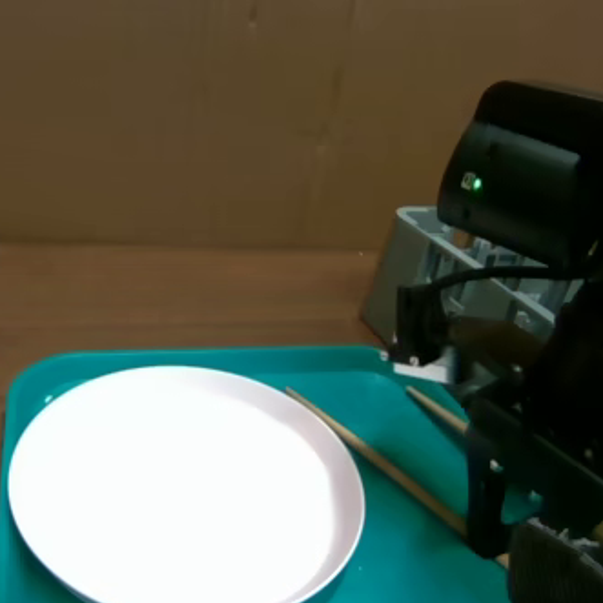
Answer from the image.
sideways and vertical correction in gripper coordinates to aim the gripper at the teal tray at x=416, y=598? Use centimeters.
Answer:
right by 9.3; down by 17.5
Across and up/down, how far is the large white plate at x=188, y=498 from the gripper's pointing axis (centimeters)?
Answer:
left by 2.2; down by 15.1
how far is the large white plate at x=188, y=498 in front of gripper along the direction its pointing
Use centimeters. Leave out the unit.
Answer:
17.8
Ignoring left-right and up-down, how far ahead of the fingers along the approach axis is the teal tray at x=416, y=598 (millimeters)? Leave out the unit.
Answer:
133
